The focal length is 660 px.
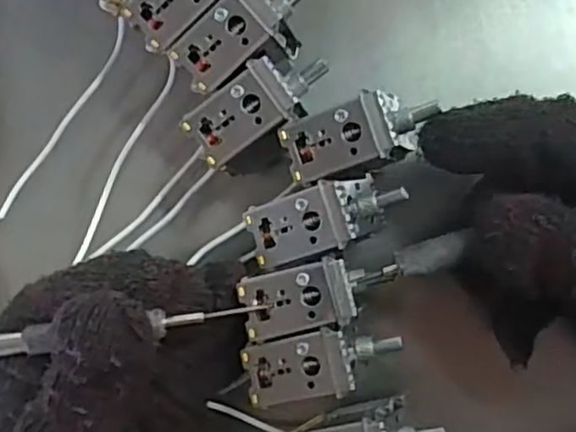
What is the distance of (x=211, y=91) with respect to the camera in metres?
0.23

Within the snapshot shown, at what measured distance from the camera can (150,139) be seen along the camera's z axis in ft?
0.95

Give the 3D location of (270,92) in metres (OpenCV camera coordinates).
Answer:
(-0.006, -0.042, 0.229)

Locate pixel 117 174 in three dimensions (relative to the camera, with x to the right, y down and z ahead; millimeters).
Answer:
(-73, -18, 290)

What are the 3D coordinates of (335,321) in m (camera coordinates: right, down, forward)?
(0.016, 0.036, 0.226)

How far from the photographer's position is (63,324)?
0.672 ft

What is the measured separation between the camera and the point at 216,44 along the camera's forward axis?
234mm

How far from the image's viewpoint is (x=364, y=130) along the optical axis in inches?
8.73

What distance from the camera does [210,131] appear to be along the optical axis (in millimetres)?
235

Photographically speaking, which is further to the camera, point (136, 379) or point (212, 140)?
point (212, 140)

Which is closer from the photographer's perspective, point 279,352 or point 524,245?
point 524,245

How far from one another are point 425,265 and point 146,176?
0.13 metres

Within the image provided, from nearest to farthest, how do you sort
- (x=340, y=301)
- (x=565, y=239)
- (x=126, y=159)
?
1. (x=565, y=239)
2. (x=340, y=301)
3. (x=126, y=159)

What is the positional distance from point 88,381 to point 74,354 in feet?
0.03

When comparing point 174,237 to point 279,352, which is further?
point 174,237

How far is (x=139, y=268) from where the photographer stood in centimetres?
22.0

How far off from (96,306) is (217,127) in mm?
73

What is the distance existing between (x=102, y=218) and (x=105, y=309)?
0.09 m

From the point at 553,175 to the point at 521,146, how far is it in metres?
0.01

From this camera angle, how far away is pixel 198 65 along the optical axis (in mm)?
236

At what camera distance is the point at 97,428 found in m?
0.21

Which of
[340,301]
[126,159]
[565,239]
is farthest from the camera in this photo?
[126,159]
